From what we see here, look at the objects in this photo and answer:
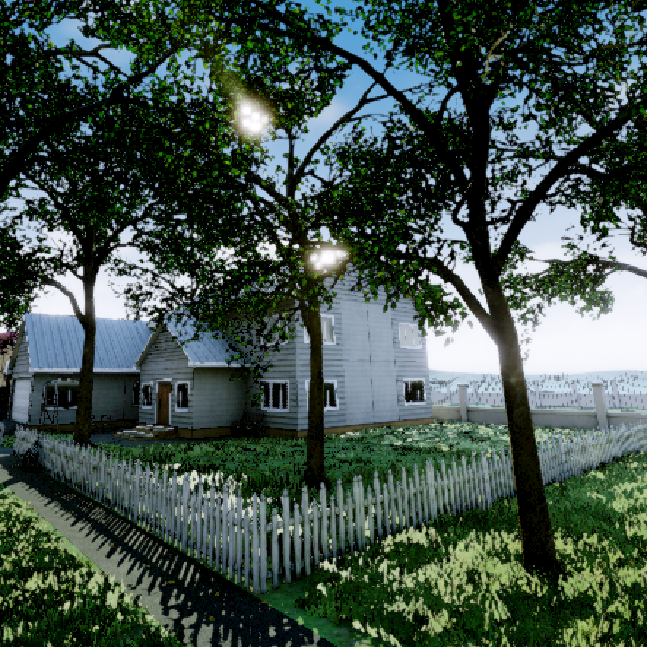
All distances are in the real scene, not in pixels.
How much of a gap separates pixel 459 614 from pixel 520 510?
1825mm

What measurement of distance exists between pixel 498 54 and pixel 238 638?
7.10 metres

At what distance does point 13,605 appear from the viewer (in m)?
5.72

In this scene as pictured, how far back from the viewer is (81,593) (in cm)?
616

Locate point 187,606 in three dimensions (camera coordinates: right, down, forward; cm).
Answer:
(-173, 347, 612)

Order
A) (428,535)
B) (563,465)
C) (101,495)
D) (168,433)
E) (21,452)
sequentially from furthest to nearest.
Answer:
(168,433) > (21,452) > (563,465) > (101,495) > (428,535)

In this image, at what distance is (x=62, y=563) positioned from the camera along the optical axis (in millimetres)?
7220

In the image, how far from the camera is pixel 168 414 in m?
23.1

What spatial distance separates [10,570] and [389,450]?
1297 centimetres

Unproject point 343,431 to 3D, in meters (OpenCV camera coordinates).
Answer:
(0.77, 4.84, 22.71)

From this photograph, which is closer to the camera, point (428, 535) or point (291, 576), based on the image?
point (291, 576)

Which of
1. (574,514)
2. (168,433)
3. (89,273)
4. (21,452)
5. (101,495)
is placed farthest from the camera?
(168,433)

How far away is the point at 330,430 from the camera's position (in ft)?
72.6

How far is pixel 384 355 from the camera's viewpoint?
25454 mm

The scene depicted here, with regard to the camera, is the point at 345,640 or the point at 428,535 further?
the point at 428,535

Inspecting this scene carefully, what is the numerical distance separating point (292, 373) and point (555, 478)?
35.8 ft

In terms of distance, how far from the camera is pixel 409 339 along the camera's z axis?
27240mm

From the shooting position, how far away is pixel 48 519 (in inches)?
371

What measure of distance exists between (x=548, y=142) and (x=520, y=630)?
27.3 ft

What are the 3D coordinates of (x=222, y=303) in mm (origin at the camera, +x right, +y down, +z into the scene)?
(-2877, -616, 12862)

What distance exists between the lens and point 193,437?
69.9 ft

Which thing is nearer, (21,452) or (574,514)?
(574,514)

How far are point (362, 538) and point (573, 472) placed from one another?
8.44m
